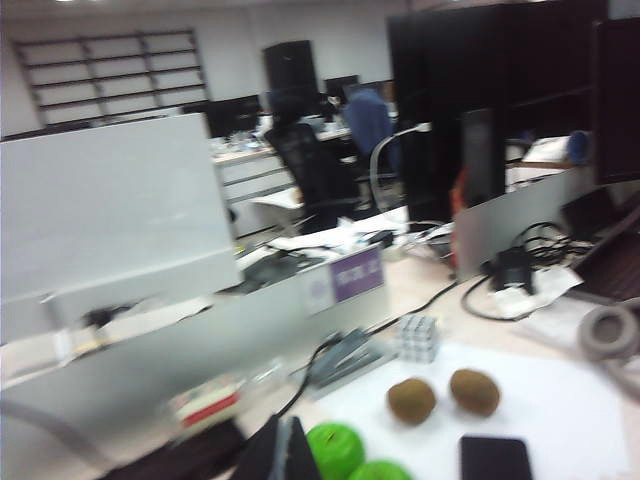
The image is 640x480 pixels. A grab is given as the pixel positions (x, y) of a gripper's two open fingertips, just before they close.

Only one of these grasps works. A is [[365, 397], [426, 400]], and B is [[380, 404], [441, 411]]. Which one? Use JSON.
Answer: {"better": "B", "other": "finger_hits_object"}

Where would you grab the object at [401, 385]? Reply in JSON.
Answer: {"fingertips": [[381, 405], [443, 405]]}

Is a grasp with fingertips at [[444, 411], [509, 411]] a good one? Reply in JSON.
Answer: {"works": false, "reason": "slips"}

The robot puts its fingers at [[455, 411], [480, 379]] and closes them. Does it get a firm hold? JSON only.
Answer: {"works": true}

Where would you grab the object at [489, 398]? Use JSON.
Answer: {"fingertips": [[443, 389], [506, 400]]}

